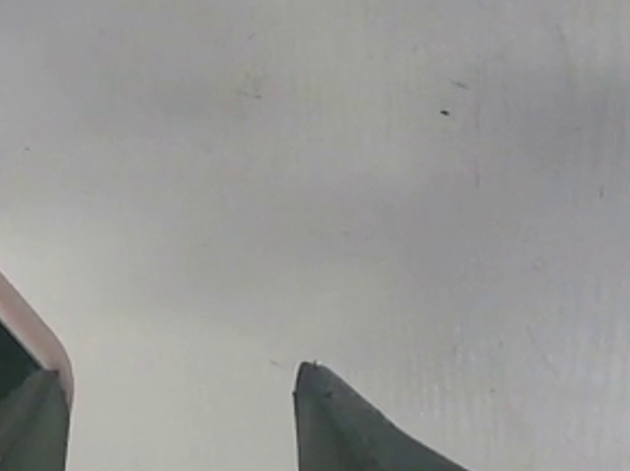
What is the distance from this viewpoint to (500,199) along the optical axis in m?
0.253

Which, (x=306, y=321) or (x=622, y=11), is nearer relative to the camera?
(x=622, y=11)

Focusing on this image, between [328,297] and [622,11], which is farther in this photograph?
[328,297]

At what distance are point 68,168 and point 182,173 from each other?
0.164 feet

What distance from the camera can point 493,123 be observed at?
0.250m

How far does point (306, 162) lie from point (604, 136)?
3.39 inches

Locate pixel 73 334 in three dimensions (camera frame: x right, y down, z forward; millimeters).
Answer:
(-96, 39, 326)

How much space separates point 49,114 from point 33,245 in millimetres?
52

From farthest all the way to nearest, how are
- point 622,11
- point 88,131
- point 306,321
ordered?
point 88,131 > point 306,321 > point 622,11

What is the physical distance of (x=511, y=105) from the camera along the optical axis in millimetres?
247

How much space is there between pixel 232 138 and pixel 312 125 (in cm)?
2.9

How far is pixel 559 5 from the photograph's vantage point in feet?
0.780

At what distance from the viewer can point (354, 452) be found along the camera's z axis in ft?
0.335

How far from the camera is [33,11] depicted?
0.304 m

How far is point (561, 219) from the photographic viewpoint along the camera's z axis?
248 mm

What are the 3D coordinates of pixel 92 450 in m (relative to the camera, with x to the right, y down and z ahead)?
(-0.090, 0.087, 0.333)

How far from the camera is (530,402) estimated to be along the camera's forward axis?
26.0 centimetres

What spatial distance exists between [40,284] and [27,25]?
0.100 m

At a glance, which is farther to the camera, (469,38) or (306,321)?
(306,321)

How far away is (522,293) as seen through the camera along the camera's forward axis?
0.838ft

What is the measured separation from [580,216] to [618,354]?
0.130 feet

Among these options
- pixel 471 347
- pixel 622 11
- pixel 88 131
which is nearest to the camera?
pixel 622 11

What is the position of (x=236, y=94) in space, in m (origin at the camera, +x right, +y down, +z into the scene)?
(-0.026, -0.046, 0.279)
